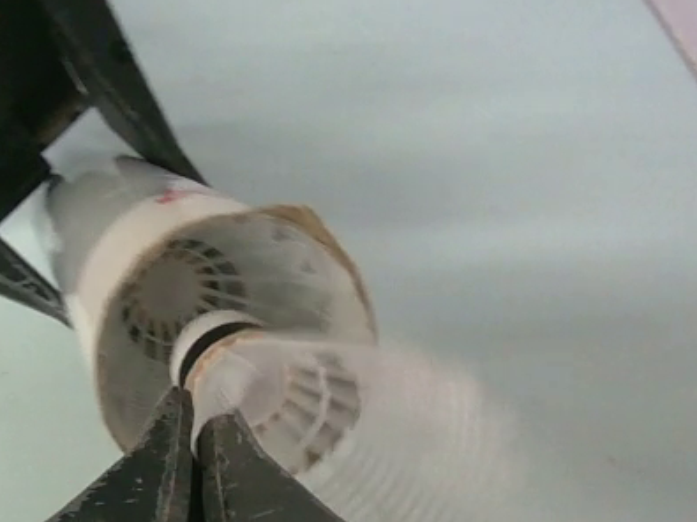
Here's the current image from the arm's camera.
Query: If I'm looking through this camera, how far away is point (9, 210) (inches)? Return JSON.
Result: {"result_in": 11.6}
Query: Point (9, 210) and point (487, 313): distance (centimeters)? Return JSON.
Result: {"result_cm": 36.6}
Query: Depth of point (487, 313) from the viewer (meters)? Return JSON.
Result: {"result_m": 0.570}
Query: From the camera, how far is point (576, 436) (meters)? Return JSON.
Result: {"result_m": 0.533}
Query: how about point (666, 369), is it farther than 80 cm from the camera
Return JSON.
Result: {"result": false}
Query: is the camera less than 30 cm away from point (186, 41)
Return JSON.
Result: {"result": false}
